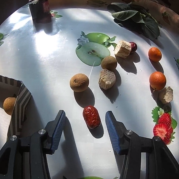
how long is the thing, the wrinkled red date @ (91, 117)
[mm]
28 mm
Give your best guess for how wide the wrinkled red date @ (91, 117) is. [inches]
0.7 in
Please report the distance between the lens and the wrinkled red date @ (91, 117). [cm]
11.3 cm
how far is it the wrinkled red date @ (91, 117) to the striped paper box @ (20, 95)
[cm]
8.7 cm
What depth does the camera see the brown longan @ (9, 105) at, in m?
0.097 m
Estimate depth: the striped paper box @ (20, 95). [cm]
9.8 cm
